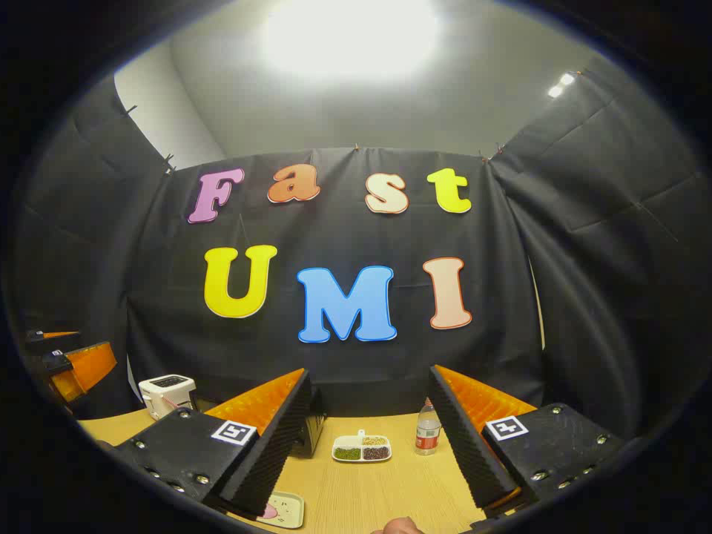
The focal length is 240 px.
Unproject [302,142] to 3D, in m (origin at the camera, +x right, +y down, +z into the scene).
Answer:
(-0.606, -1.567, 2.234)

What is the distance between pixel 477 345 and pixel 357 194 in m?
0.820

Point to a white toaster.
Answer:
[168,394]

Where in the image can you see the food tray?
(283, 510)

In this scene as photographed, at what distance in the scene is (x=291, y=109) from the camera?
1.733 metres

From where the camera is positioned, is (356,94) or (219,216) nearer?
(219,216)

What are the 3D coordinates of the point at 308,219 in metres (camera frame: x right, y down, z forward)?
(-0.184, -0.205, 0.881)

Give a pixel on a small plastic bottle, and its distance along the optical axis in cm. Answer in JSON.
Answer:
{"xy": [428, 431], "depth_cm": 41.9}

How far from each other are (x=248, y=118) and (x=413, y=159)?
1955mm

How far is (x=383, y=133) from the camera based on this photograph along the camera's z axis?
2.097m

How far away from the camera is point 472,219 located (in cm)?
90.9

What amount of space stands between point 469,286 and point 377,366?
0.471 m

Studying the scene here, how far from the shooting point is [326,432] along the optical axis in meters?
0.575

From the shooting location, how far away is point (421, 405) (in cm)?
69.2

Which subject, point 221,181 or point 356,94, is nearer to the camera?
point 221,181

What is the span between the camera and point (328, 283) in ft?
2.641

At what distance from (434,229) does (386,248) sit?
0.221 m

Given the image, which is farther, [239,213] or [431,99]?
[431,99]

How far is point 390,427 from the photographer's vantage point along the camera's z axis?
1.966ft

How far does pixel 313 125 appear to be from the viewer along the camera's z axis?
1.995m
